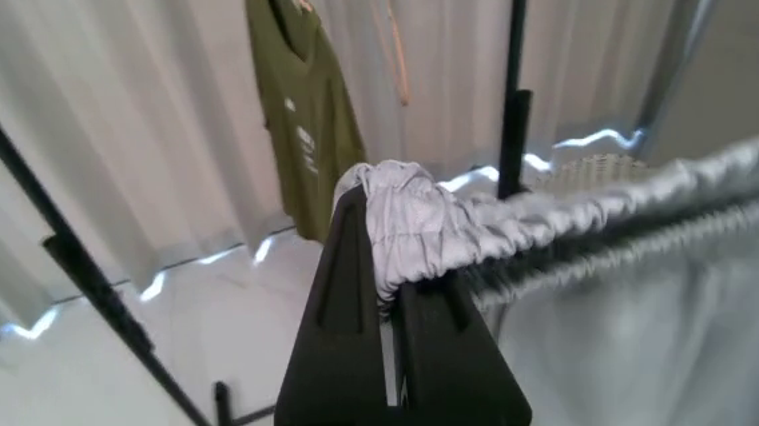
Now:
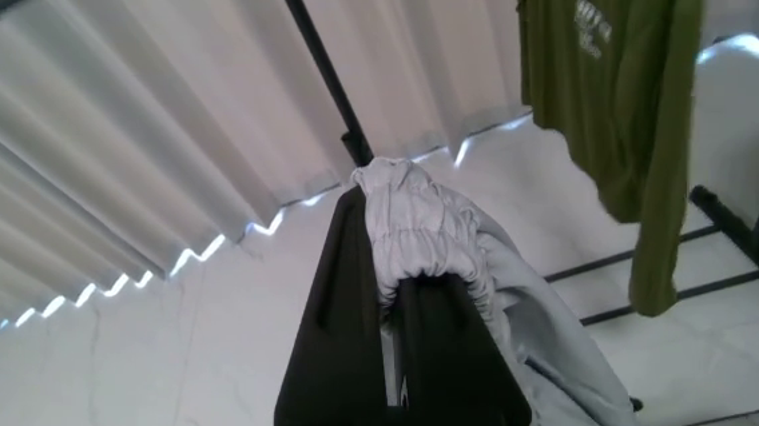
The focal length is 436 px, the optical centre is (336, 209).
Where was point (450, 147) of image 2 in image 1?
[249, 245]
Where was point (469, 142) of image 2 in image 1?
[271, 240]
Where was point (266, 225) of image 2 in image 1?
[28, 326]
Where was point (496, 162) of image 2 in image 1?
[293, 262]
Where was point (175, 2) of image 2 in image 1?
out of view
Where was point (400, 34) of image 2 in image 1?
[193, 129]
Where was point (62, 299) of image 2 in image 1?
out of view
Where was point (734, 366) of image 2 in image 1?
out of view
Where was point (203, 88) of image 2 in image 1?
out of view
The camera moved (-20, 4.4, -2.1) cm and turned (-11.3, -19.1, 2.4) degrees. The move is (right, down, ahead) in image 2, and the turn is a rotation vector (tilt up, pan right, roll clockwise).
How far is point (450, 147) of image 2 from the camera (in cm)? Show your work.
In image 1: (249, 245)
Lens distortion: small
With the camera's turn undone = (249, 245) rotated by (11.3, 19.1, -2.4) degrees = (396, 159)
Shift in x = 396 - 450 = -54 px
Pixels from centre = 396 - 336 = 60 px
Depth = (focal length × move right - pixels from centre × move ahead) / shift = (436 × (-20) - 60 × (-2.1)) / (-54) = (-8720 - (-126)) / (-54) = -8594 / (-54) = 159.1 cm
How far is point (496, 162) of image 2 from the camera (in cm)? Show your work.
In image 1: (293, 262)
Lens distortion: small
With the camera's turn undone = (293, 262) rotated by (11.3, 19.1, -2.4) degrees = (441, 174)
Shift in x = 441 - 496 = -55 px
Pixels from centre = 441 - 336 = 105 px
Depth = (focal length × move right - pixels from centre × move ahead) / shift = (436 × (-20) - 105 × (-2.1)) / (-55) = (-8720 - (-220.5)) / (-55) = -8499.5 / (-55) = 154.5 cm
